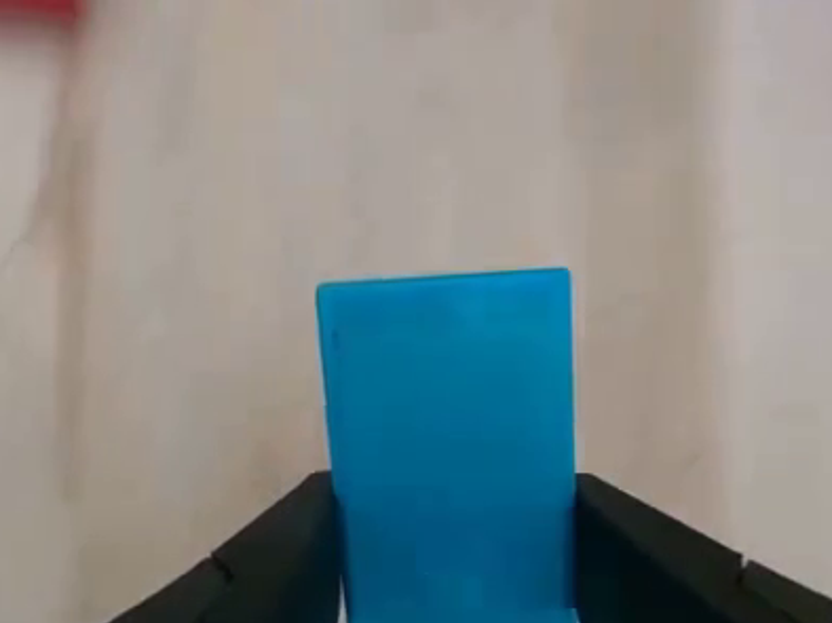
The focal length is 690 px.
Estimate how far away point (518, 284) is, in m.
0.09
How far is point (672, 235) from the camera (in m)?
0.21
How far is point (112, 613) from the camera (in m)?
0.18
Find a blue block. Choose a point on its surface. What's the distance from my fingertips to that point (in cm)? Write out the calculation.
Where the fingertips would meet: at (455, 500), depth ≈ 10.9 cm
Blue block: at (446, 347), depth ≈ 9.2 cm
Ahead = object depth - fingertip depth = 9.2 - 10.9 = -1.7 cm
Right of the fingertips ≈ -0.3 cm
Down from the fingertips ≈ -2.3 cm
Total distance = √(ahead² + right² + down²) = √((-1.7)² + (-0.3)² + (-2.3)²) = 2.9 cm
